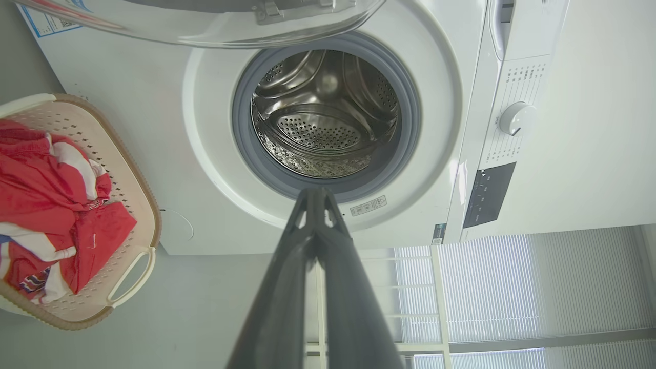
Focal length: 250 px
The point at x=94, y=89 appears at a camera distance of 42.7 cm.
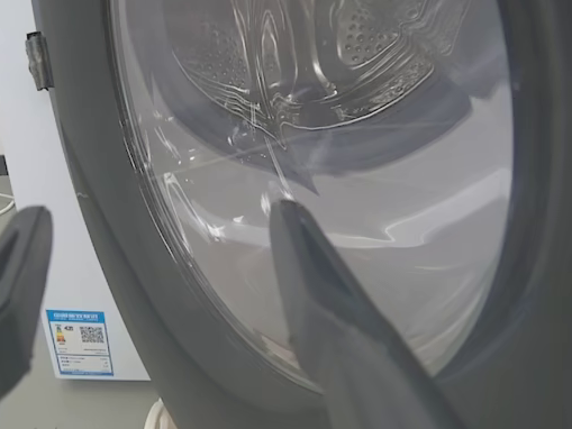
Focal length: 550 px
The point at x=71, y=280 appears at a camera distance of 58.1 cm.
